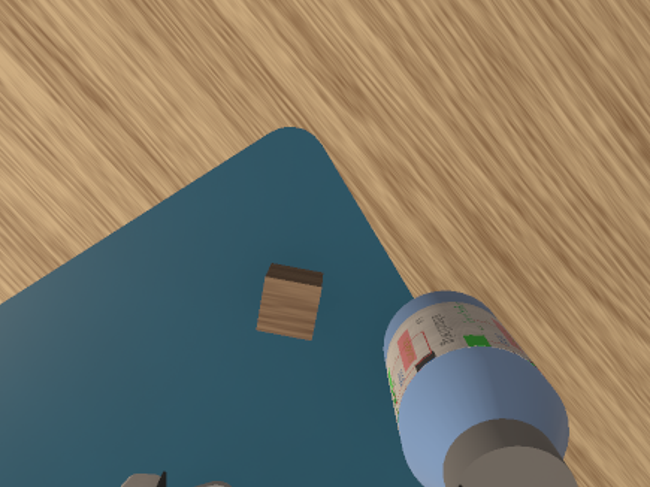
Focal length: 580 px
Prompt: How far off is the bottle located at (478, 413) from whoever took this picture? Round it.
Response: The bottle located at (478, 413) lies at roughly 15cm from the camera.

Prompt: Work out how far the block located at (290, 301) is from the camera's viewpoint. Round it.
Response: The picture puts the block located at (290, 301) at a depth of 21cm.

Prompt: how far is it the bottle located at (478, 413) to the surface at (197, 312)
Round it.
Response: Taking depth into account, the bottle located at (478, 413) and the surface at (197, 312) are 12cm apart.

Prompt: For this image, determine the depth of the surface at (26, 484). Round it.
Response: The z-distance from the camera to the surface at (26, 484) is 25cm.

Prompt: Tell me how far into the scene the surface at (483, 41) sits, measured from the camera. Round it.
Response: The surface at (483, 41) is at a depth of 21cm.

Prompt: Based on this photo, what's the distance between the surface at (205, 76) and the block located at (290, 301)? Round it.
Response: The direct distance between the surface at (205, 76) and the block located at (290, 301) works out to 9cm.

